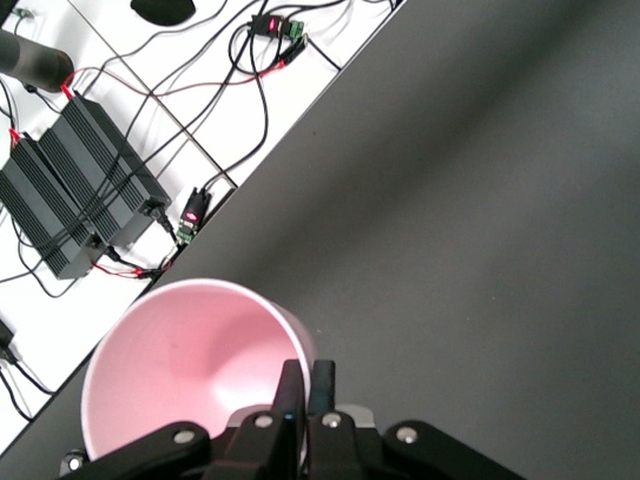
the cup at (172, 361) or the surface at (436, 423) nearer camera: cup at (172, 361)
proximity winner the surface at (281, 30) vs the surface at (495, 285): surface at (495, 285)
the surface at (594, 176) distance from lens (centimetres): 55
